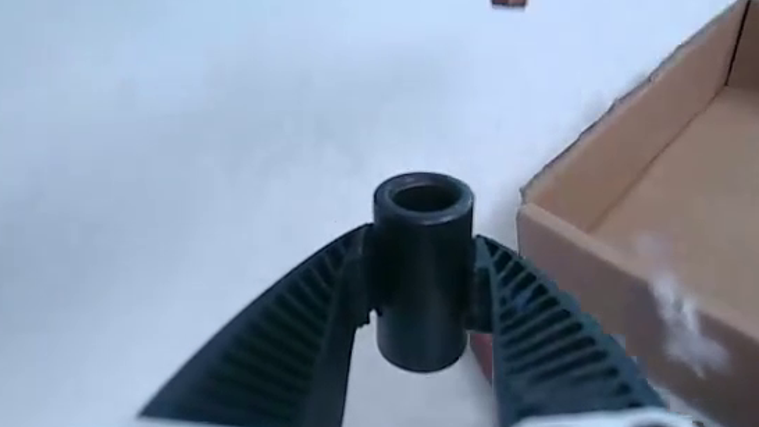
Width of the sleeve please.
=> 19 mm
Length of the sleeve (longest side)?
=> 40 mm
